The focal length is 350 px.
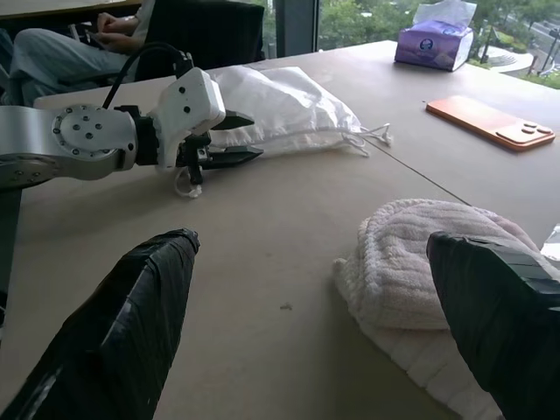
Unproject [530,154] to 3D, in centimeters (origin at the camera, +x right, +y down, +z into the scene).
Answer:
(29.6, -6.7, 39.9)

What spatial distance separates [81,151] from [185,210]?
0.101 meters

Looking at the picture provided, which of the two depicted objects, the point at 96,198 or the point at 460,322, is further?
the point at 96,198

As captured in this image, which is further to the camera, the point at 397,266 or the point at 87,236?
the point at 87,236

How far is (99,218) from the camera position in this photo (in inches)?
12.88

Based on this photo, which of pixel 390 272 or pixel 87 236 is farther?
pixel 87 236

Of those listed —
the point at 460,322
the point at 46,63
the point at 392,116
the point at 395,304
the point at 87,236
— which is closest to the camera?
the point at 460,322

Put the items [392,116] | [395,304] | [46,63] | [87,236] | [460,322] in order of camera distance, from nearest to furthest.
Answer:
[460,322], [395,304], [87,236], [392,116], [46,63]

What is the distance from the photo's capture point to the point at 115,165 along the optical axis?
0.306 meters

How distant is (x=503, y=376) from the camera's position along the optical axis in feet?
0.220

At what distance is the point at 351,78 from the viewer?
626 mm

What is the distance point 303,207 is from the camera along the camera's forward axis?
33.1 centimetres

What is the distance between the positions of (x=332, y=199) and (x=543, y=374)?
0.933 ft

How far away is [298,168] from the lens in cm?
38.5

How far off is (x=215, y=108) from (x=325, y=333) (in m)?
0.194

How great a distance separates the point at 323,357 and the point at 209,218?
0.165 metres

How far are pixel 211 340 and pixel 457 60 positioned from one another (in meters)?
0.665

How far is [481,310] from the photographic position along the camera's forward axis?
0.074 metres

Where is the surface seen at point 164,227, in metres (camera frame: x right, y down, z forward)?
(-0.102, 0.015, 0.315)

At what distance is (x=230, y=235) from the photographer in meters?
0.304

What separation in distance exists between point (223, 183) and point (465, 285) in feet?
1.006

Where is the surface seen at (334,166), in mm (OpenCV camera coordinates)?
(65, -50, 386)

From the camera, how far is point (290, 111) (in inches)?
16.06
